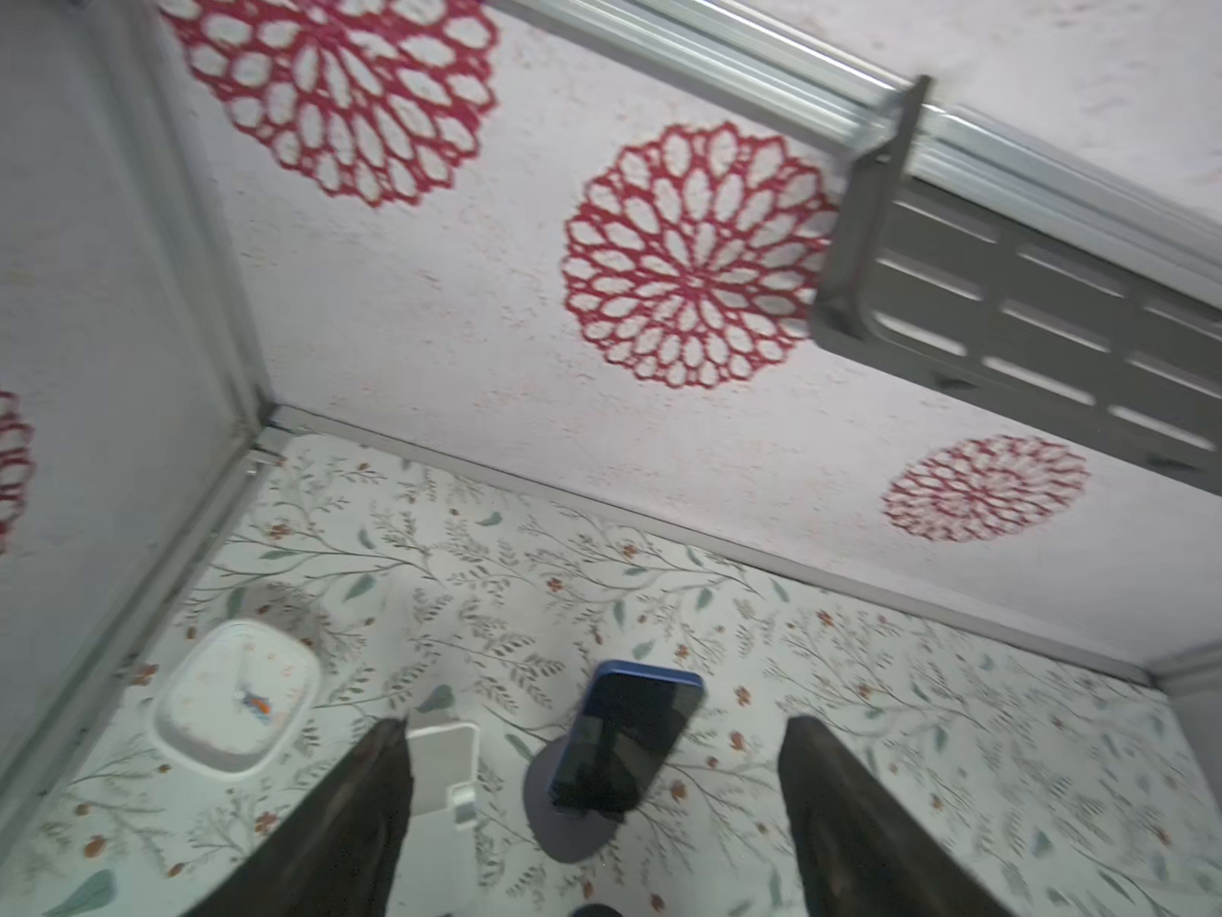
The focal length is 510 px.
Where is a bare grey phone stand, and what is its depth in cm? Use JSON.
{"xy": [572, 832], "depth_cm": 40.0}
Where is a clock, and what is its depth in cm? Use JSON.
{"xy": [231, 708], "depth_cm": 36.0}
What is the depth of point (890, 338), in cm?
25.2
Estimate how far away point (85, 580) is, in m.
0.405
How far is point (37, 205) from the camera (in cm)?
29.8
